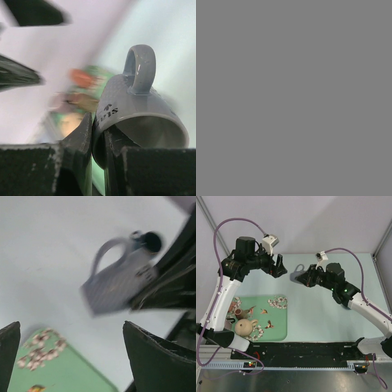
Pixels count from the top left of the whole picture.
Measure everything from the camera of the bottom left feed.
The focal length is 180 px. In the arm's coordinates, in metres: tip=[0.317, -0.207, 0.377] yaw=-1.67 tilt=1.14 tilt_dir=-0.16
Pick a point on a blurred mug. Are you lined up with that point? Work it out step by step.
Blurred mug: at (117, 285)
Going straight down, the gripper lands at: (56, 342)
Gap right in the picture ≈ 0.058 m
Gap up in the picture ≈ 0.052 m
Picture right, in the arm's axes = (cos(yaw), sin(yaw)) = (cos(-1.67), sin(-1.67)) = (-0.099, -0.995)
Picture up, in the arm's axes = (-sin(yaw), cos(yaw)) = (0.995, -0.099)
Move = gap right × picture right + gap up × picture up = 0.058 × (-0.099, -0.995) + 0.052 × (0.995, -0.099) = (0.046, -0.063) m
New position = tip + move = (0.317, -0.207) + (0.046, -0.063) = (0.363, -0.270) m
Length of the move = √(0.046² + (-0.063)²) = 0.078 m
Lined up (within 0.02 m)? 0.078 ≥ 0.02, so no
